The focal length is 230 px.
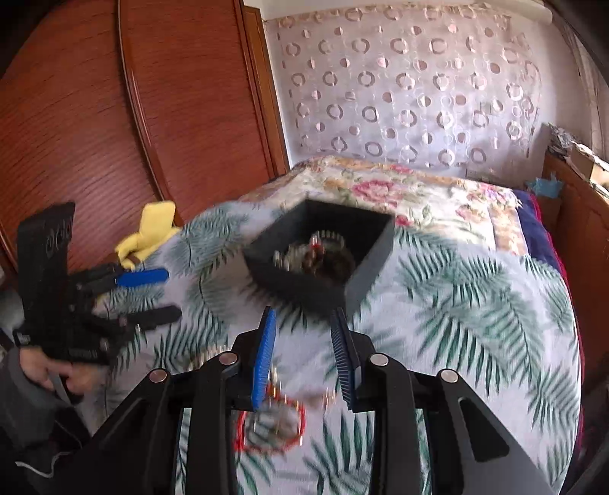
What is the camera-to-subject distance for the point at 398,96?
144.5 cm

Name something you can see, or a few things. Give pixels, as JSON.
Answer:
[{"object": "wooden wardrobe", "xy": [114, 114]}]

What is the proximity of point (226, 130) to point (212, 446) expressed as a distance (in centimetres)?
123.7

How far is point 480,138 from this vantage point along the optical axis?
4.190 feet

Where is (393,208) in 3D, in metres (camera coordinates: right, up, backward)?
(0.371, 0.198, -0.901)

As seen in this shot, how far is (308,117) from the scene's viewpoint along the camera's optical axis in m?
1.95

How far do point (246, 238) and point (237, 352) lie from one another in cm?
30.1

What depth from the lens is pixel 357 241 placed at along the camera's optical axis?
0.30 meters

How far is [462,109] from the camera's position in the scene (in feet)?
4.01

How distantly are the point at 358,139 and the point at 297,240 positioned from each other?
1925mm

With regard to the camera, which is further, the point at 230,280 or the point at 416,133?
the point at 416,133

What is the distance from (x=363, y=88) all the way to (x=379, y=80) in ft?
0.54

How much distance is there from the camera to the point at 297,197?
41.05 inches

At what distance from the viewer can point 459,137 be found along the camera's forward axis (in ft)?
4.56

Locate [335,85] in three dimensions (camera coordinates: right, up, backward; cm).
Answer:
(27.8, 148.0, -162.2)

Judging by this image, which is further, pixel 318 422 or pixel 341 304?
pixel 341 304

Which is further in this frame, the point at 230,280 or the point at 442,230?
the point at 442,230

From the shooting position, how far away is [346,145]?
1964mm
